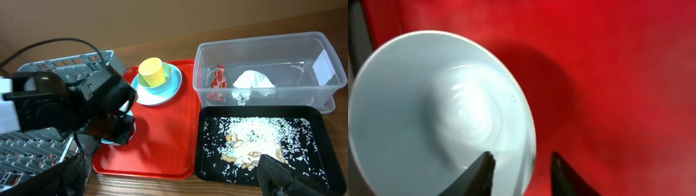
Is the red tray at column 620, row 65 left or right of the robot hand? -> right
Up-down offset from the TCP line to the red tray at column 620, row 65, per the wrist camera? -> up by 0.039 metres
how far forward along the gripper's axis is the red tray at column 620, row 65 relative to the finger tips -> 0.049 metres
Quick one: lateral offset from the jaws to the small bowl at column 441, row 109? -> left by 0.067 metres
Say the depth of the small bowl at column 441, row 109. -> 0.147 metres
